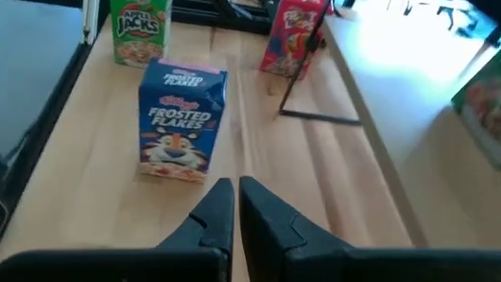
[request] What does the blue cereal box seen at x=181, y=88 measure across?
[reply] about 7.1 cm
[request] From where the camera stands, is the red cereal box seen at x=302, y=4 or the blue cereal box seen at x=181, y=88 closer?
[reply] the blue cereal box
